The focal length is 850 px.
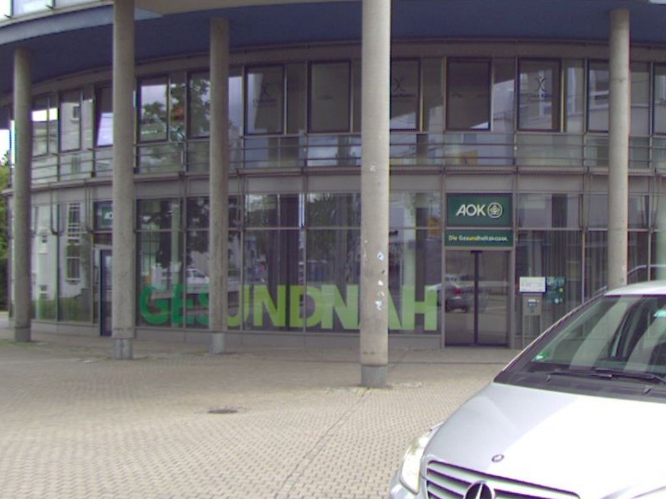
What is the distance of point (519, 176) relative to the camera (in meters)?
19.4

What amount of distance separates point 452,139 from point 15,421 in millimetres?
13370

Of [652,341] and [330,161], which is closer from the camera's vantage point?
[652,341]

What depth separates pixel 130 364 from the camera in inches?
592

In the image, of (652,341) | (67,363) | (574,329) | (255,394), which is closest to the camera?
(574,329)

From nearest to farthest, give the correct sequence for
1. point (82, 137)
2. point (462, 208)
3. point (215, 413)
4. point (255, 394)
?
point (215, 413), point (255, 394), point (462, 208), point (82, 137)

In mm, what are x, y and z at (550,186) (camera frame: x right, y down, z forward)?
(5022, -1385, 19441)

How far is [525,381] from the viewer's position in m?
4.47

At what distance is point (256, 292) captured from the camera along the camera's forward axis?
2058 cm

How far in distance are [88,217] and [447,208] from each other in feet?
32.2

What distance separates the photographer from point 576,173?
63.9 feet

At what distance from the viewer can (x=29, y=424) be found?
321 inches

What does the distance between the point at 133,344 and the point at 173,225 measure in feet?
12.1

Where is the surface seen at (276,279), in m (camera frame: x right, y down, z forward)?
(-1.39, 0.73, 20.96)

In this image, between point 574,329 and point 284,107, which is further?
point 284,107

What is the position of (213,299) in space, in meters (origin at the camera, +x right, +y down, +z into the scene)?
(-2.57, 1.04, 18.38)

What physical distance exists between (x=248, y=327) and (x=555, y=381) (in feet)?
70.0

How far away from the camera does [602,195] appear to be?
2012 centimetres

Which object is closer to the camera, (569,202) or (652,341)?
(652,341)

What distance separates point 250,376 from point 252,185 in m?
8.18

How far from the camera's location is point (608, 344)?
220 inches

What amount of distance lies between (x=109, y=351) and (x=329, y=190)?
20.3 feet

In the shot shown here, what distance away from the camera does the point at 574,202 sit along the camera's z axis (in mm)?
20080
